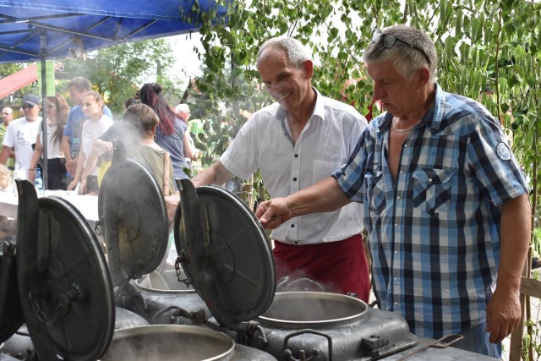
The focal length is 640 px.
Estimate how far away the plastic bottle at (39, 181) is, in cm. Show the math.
Edges: (37, 168), (40, 196)
Actual size ~ 33.8 cm
Size in the image = sqrt((40 - 37)**2 + (196 - 168)**2) = 28 px
Distance from the camera = focal length * actual size / size in the image = 640 * 33.8 / 28 = 772.6 cm
